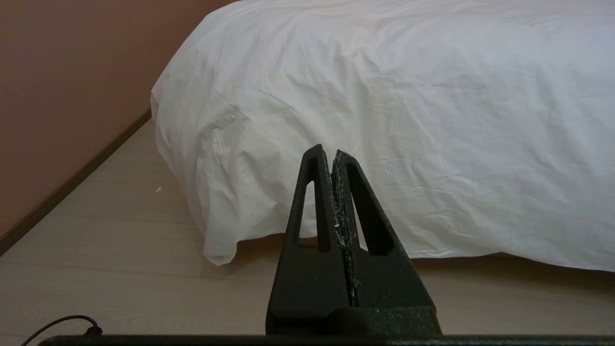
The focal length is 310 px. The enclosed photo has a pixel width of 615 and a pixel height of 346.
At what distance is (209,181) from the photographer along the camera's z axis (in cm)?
61.0

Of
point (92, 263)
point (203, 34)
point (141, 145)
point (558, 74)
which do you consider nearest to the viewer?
point (558, 74)

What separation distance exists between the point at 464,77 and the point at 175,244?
0.881 meters

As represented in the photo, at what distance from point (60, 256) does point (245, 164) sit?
757 millimetres

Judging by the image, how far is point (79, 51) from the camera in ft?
3.862

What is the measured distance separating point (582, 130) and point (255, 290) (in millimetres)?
776

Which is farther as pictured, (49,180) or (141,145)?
(141,145)

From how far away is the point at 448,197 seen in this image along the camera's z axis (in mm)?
575

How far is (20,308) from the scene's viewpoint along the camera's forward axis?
781mm

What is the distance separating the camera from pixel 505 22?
600mm

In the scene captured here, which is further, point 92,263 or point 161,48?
point 161,48

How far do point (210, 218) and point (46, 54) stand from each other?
952mm

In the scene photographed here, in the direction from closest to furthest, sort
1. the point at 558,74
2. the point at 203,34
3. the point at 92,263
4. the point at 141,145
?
the point at 558,74 → the point at 203,34 → the point at 92,263 → the point at 141,145

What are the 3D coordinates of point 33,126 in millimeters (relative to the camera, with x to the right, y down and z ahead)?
(-907, -155, 1006)

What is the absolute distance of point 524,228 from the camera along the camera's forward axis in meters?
0.593

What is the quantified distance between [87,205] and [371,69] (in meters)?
1.094

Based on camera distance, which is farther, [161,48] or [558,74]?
[161,48]

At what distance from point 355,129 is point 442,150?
0.532 feet

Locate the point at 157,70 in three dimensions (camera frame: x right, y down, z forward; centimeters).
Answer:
(-83.1, -56.3, 168.6)

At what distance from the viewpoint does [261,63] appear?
0.567 m

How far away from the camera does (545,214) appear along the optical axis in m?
0.567

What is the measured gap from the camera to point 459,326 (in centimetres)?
72.0

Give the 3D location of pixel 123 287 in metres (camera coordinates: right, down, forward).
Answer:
(-0.502, 0.308, 0.828)
